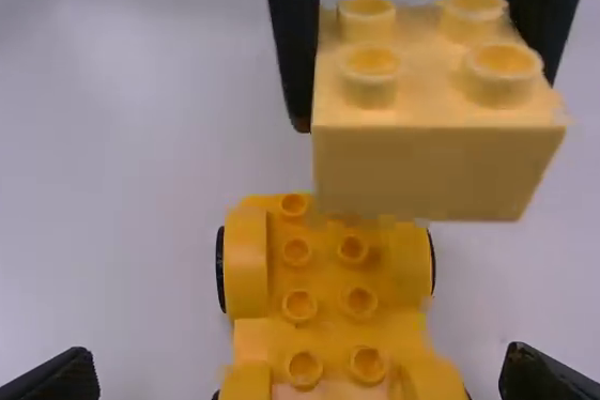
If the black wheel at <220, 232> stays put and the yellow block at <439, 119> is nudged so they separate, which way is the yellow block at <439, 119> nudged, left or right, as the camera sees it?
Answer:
right
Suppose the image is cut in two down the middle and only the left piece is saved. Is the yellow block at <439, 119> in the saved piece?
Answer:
no
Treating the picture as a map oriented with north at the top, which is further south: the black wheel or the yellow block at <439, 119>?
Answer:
the black wheel
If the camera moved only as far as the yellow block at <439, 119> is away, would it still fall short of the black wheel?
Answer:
yes
